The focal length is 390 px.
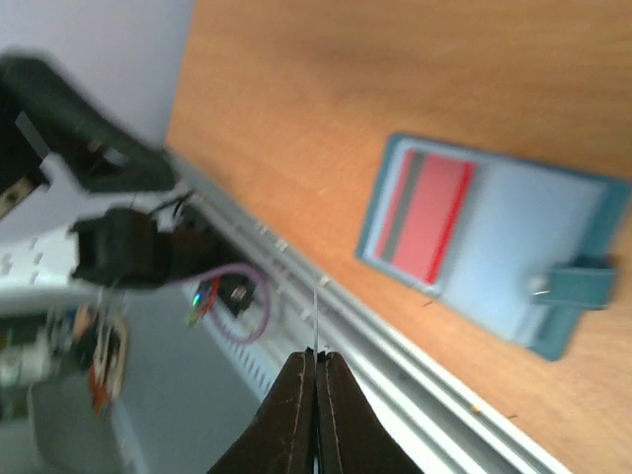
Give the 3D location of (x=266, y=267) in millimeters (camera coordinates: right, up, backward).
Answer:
(-51, -35, -420)

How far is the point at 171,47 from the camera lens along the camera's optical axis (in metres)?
0.630

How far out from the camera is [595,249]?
0.643ft

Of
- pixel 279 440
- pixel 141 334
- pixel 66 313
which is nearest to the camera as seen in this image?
pixel 279 440

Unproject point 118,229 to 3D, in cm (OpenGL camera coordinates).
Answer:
(-19.3, 0.5, -38.3)

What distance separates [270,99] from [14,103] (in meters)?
0.286

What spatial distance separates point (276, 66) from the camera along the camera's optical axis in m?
0.412

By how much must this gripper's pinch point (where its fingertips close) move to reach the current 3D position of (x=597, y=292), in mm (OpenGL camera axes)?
(139, 5, -93)

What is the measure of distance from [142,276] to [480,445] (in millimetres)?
331

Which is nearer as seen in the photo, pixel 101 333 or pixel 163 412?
pixel 163 412

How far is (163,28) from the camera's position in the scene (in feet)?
2.005

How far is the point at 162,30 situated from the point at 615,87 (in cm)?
62.4

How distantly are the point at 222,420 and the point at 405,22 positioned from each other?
46.6 cm

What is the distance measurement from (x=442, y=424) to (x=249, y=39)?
1.435 ft

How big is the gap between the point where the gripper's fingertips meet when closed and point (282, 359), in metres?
0.315

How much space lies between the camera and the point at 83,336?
2.880ft

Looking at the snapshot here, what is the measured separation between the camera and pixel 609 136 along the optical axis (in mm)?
199

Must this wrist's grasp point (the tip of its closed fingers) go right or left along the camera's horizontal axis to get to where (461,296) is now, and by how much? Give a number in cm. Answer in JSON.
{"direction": "right", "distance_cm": 9.1}

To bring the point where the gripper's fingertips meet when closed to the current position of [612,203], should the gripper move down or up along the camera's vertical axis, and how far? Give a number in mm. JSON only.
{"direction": "up", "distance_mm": 49}

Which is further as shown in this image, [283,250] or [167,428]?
[167,428]

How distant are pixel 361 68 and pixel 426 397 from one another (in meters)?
0.265

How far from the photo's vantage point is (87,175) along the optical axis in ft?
0.611

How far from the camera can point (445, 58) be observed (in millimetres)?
268

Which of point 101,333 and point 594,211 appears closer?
point 594,211

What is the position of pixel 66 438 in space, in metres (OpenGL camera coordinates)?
(-0.494, -0.410, -0.769)

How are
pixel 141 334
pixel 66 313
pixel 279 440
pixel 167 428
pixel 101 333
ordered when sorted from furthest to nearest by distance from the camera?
1. pixel 66 313
2. pixel 101 333
3. pixel 141 334
4. pixel 167 428
5. pixel 279 440

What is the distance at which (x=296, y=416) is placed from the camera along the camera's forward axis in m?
0.064
